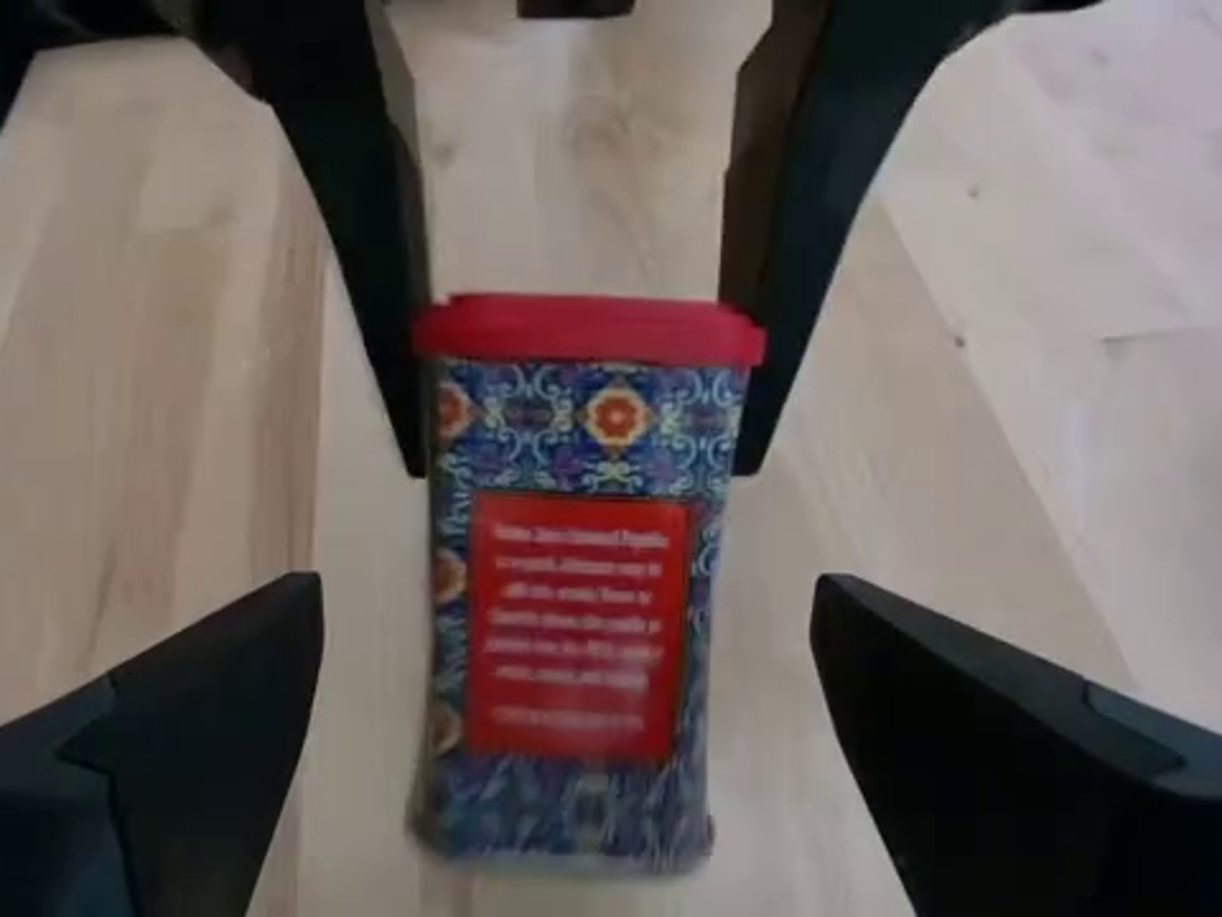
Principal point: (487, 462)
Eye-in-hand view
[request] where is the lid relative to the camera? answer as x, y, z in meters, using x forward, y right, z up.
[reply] (0.105, 0.001, 0.017)
